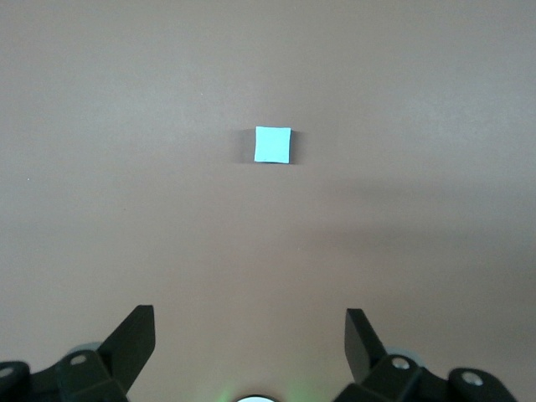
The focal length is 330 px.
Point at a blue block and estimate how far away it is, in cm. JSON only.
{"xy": [272, 140], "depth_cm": 54.8}
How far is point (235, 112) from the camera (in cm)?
60.1
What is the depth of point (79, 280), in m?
0.661
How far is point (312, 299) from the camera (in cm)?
65.3
